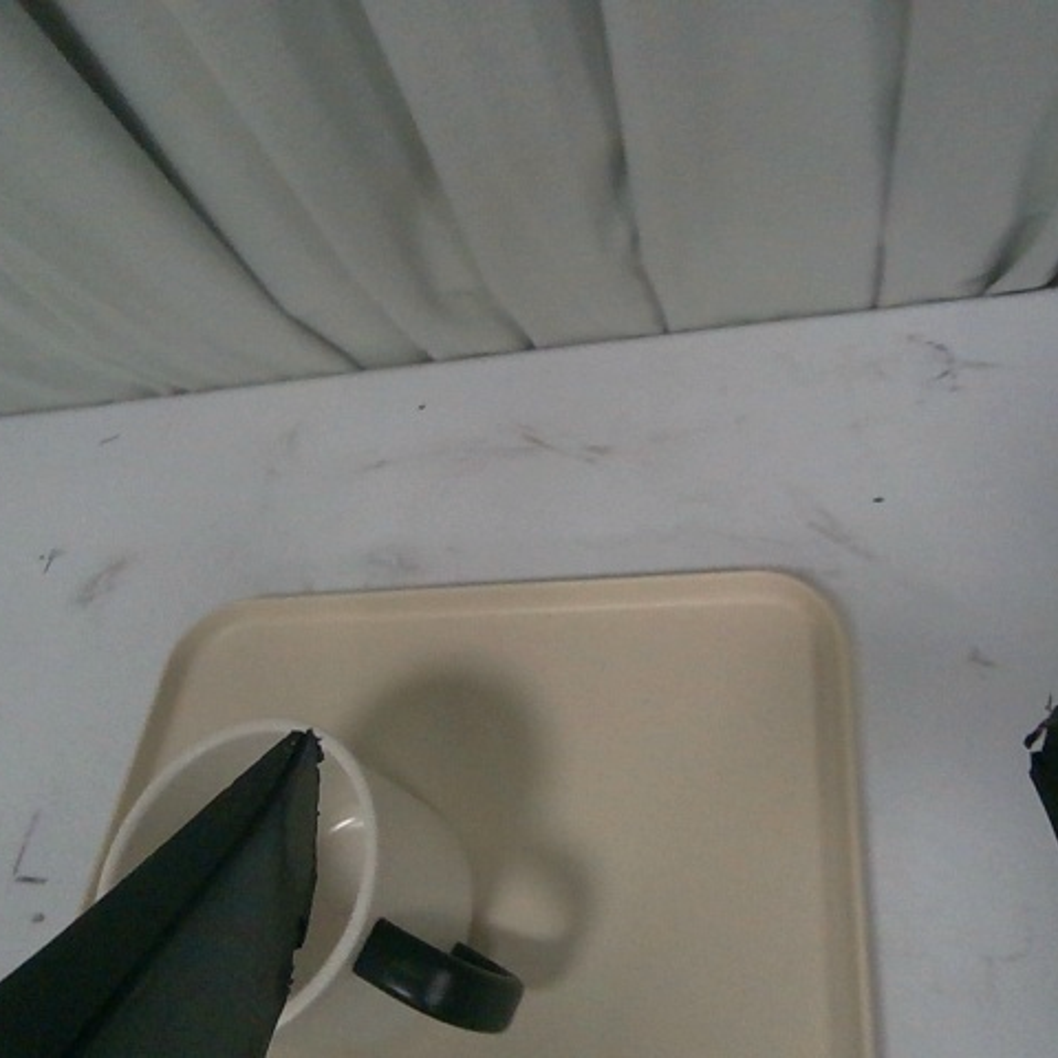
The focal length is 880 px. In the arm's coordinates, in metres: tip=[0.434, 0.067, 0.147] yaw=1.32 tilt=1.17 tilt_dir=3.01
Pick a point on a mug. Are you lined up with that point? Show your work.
Mug: pixel (389, 909)
Spot straight below the gripper: (781, 1019)
Offset right in the image: about -0.102 m
Offset up in the image: about 0.021 m
Image right, in the arm's axes = (cos(yaw), sin(yaw)) = (cos(1.32), sin(1.32)) = (0.248, 0.969)
Image up, in the arm's axes = (-sin(yaw), cos(yaw)) = (-0.969, 0.248)
Move = offset right * image right + offset up * image up = -0.102 * (0.248, 0.969) + 0.021 * (-0.969, 0.248) = (-0.046, -0.094) m
Target = tip + move = (0.434, 0.067) + (-0.046, -0.094) = (0.388, -0.027) m
Distance to move = sqrt((-0.046)^2 + (-0.094)^2) = 0.105 m
Lined up (within 0.02 m)? 0.105 >= 0.02, so no
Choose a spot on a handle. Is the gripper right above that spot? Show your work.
Handle: pixel (463, 990)
Spot straight below the gripper: (781, 1019)
Offset right in the image: about -0.082 m
Offset up in the image: about 0.001 m
Image right, in the arm's axes = (cos(yaw), sin(yaw)) = (cos(1.32), sin(1.32)) = (0.248, 0.969)
Image up, in the arm's axes = (-sin(yaw), cos(yaw)) = (-0.969, 0.248)
Move = offset right * image right + offset up * image up = -0.082 * (0.248, 0.969) + 0.001 * (-0.969, 0.248) = (-0.021, -0.079) m
Target = tip + move = (0.434, 0.067) + (-0.021, -0.079) = (0.413, -0.012) m
Distance to move = sqrt((-0.021)^2 + (-0.079)^2) = 0.082 m
Lined up (within 0.02 m)? 0.082 >= 0.02, so no
